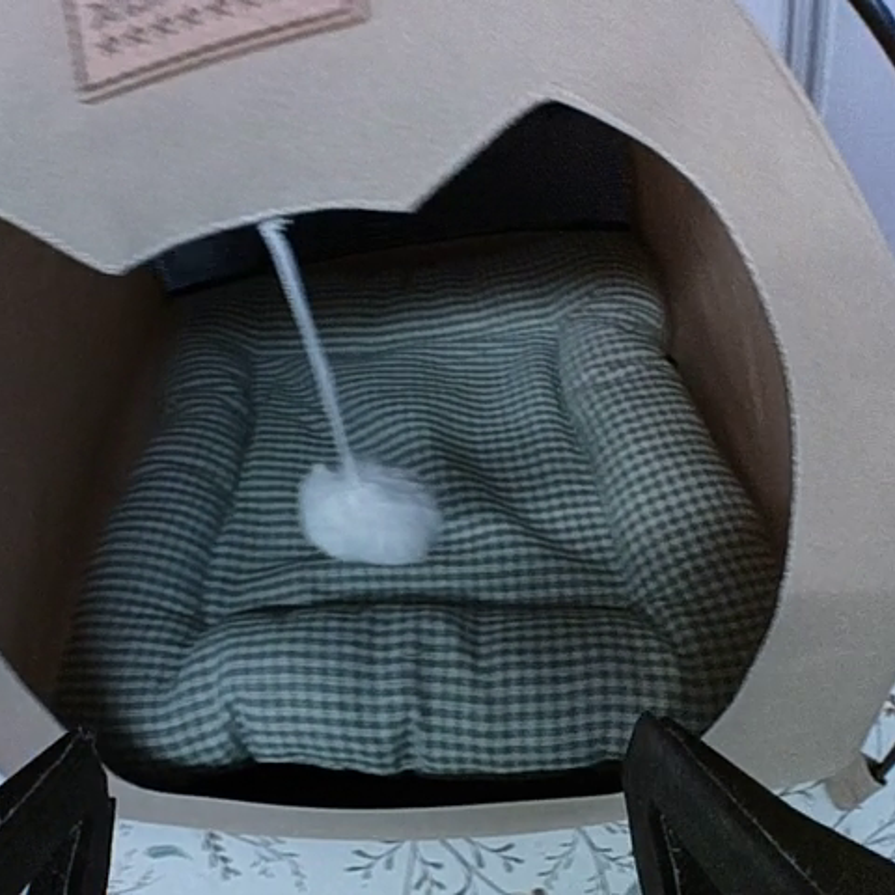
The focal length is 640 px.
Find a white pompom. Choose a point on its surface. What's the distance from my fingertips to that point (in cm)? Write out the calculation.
Where the fingertips would meet: pixel (370, 768), depth ≈ 9.3 cm
White pompom: pixel (371, 513), depth ≈ 19.0 cm
Ahead = object depth - fingertip depth = 19.0 - 9.3 = 9.7 cm
Right of the fingertips ≈ 0.2 cm
Down from the fingertips ≈ -3.1 cm
Distance = √(ahead² + right² + down²) = √(9.7² + 0.2² + (-3.1)²) = 10.2 cm
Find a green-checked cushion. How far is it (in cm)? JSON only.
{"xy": [595, 586], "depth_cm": 26.6}
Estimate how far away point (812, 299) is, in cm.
10.8
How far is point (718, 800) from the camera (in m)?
0.067
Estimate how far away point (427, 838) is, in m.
0.216
